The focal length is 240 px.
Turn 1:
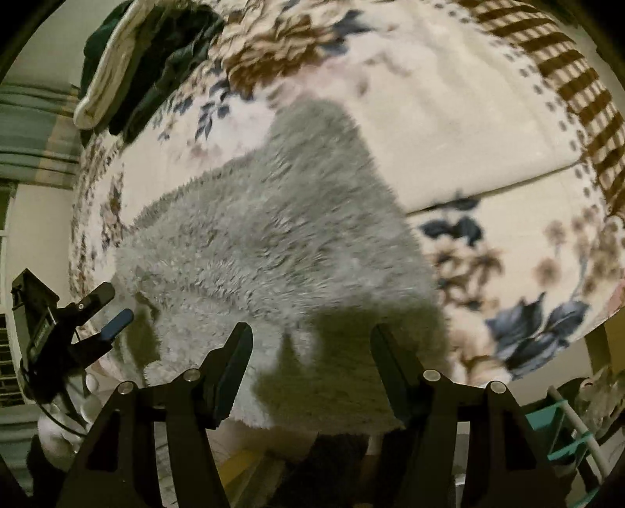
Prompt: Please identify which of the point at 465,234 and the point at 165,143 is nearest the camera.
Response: point at 465,234

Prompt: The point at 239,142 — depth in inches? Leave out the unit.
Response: 10.6

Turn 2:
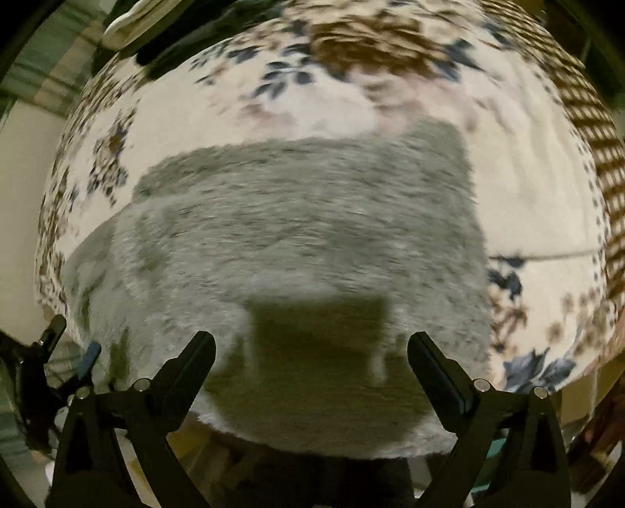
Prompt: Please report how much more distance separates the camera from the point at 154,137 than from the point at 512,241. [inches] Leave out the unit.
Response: 5.1

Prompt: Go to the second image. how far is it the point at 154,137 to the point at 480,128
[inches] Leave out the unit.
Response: 19.2

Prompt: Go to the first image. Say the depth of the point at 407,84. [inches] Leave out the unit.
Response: 7.2

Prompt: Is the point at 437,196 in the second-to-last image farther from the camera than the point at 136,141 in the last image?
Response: no

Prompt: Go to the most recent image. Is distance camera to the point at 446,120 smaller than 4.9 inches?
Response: no

